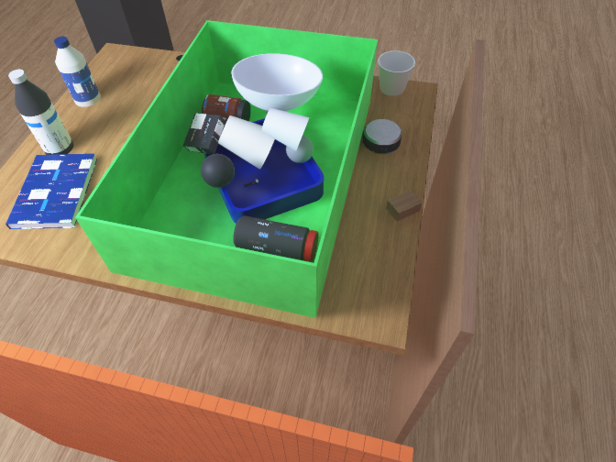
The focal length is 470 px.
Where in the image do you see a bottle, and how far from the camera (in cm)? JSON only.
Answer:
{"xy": [40, 115], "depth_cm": 98.4}

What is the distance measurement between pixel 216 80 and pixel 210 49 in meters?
0.091

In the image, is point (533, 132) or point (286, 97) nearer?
point (286, 97)

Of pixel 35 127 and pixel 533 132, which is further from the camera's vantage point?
pixel 533 132

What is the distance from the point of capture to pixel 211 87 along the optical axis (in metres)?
1.187

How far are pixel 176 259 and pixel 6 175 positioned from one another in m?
0.553

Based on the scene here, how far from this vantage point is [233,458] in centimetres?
87.4

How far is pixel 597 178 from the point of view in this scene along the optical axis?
7.096ft

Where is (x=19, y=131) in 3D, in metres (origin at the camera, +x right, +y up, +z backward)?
(-1.483, 0.511, -2.385)

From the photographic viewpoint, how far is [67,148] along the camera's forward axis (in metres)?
1.075

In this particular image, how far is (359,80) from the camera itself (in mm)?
1130

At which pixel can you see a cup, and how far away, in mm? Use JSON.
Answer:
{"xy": [247, 140], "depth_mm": 969}

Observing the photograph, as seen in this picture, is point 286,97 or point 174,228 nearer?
point 286,97

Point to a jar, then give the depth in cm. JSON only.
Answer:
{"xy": [276, 238], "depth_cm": 85.9}

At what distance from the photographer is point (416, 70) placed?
2.651 m

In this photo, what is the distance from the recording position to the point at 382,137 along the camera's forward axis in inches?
41.48

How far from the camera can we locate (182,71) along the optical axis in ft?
3.343

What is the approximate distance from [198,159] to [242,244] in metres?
0.295

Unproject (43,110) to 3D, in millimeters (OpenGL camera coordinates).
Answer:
(-559, 254, -982)

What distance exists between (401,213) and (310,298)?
282 millimetres
